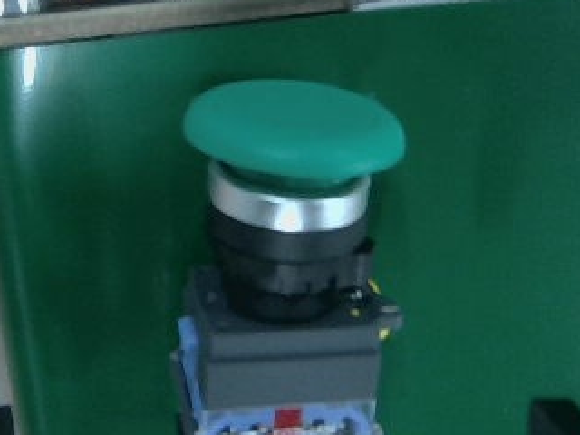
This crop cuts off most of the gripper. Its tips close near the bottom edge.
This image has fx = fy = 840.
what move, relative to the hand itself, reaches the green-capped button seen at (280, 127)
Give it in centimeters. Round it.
right by 0 cm, up by 6 cm, forward by 1 cm
